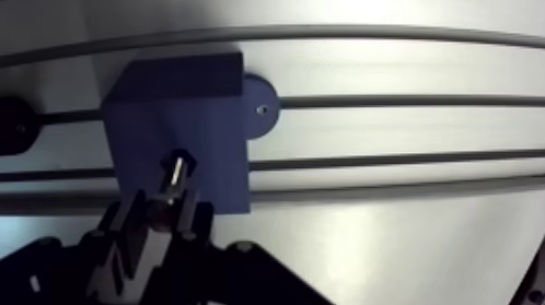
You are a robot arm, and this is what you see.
Estimate how far from the lens the spot at 71,143 is. Use metres. A rough figure will do.
0.29 m

Estimate depth: the spot at 541,172. Use metres. A rough figure will do.
0.33 m

What is the Euclidean distance between the spot at 71,143 and the spot at 468,71, in metres? A rough figure will do.
0.30 m

Need the closer of the spot at 403,183 and the spot at 129,226 to the camera.
the spot at 129,226

Which has the lower depth value, the spot at 468,71 or the spot at 433,289?
the spot at 468,71

Say the depth of the spot at 523,100. Use metres. A rough figure will do.
0.30 m

